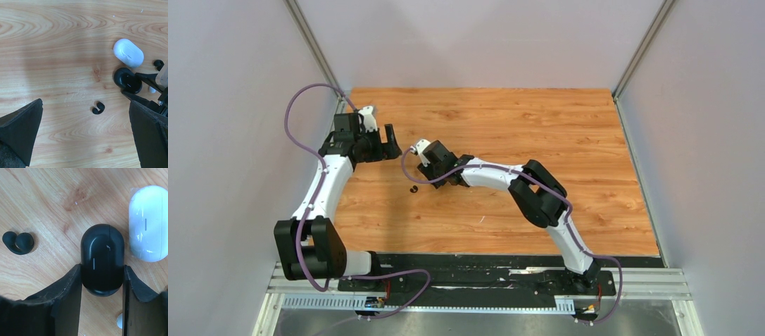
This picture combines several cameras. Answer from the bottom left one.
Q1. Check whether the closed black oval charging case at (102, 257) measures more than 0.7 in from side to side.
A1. Yes.

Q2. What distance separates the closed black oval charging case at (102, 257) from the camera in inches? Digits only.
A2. 5

